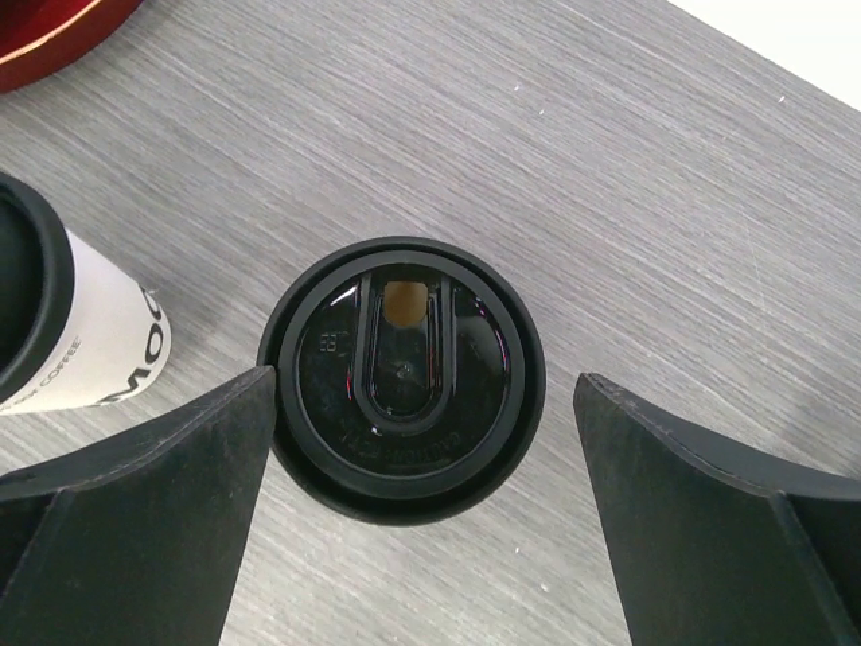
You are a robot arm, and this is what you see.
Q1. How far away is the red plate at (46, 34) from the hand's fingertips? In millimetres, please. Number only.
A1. 287

